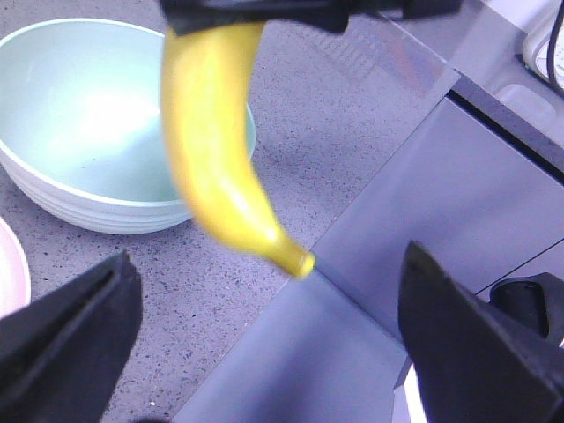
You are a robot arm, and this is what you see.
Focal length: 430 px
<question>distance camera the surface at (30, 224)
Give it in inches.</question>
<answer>About 13.2 in</answer>
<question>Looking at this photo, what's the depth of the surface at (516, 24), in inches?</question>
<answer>About 47.9 in</answer>
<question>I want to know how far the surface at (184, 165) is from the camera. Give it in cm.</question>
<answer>About 17.0 cm</answer>
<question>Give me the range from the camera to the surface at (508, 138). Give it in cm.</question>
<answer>About 84.6 cm</answer>
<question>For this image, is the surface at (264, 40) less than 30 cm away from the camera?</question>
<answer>Nope</answer>
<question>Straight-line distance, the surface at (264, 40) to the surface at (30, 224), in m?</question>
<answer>About 0.439 m</answer>
